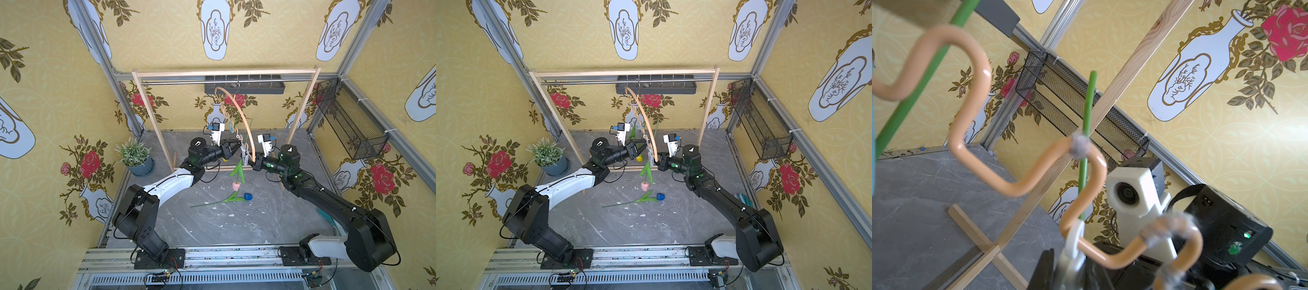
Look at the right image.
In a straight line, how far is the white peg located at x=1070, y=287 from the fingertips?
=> Looks like 17mm.
